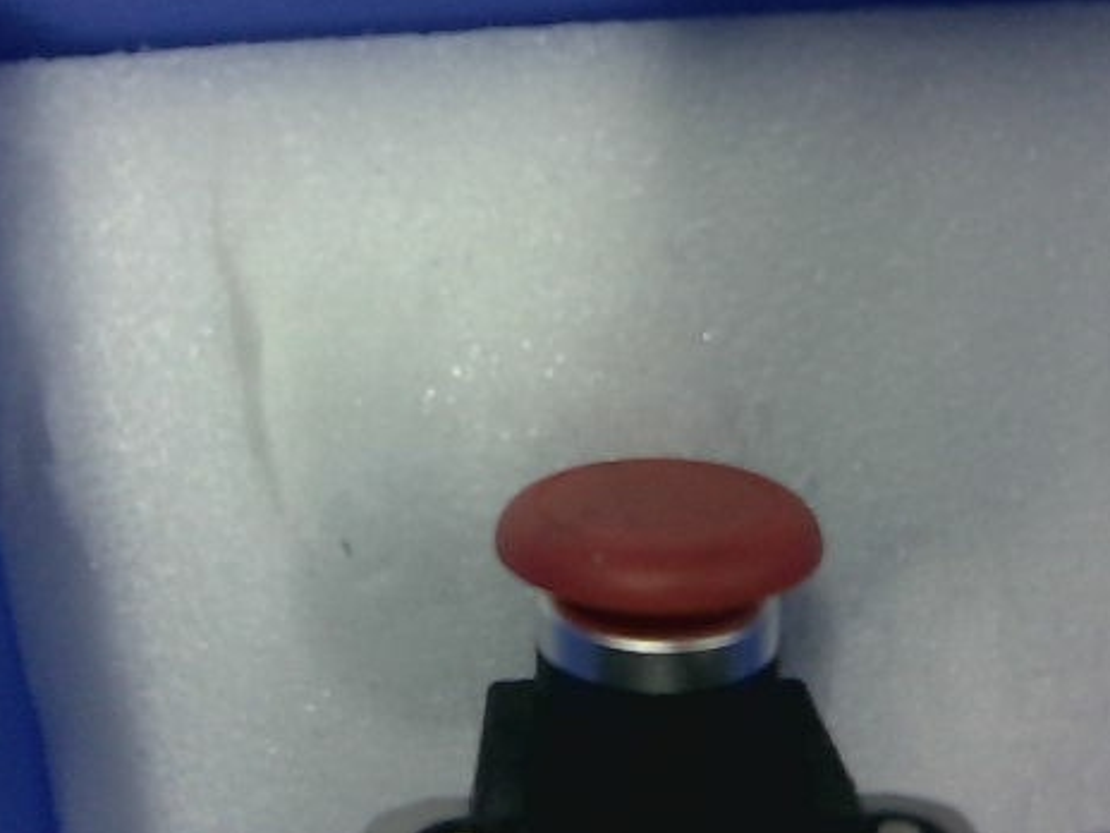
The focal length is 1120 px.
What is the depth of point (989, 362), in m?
0.174
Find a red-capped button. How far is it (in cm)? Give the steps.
Position in the image: (644, 542)
Edge pixels: (498, 543), (821, 543)
Apparent size = 821 - 498 = 323 px
Physical size ≈ 4.1 cm
Distance from the camera = focal length · physical size / apparent size = 1120 · 4.1 / 323 = 14.2 cm
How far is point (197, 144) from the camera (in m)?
0.169
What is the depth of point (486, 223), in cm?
17.1
